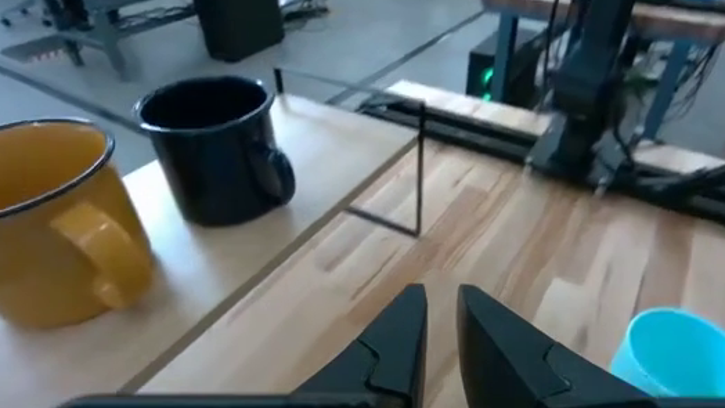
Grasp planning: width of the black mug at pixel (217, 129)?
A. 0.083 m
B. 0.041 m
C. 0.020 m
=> A
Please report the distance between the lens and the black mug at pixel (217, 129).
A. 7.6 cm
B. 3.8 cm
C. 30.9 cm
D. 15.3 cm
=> C
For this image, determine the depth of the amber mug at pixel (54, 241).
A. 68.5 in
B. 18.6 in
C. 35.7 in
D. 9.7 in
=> D
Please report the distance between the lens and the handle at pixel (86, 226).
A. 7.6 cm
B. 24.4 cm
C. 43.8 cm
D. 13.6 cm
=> B
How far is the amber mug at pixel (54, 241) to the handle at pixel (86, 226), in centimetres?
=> 2.1 cm
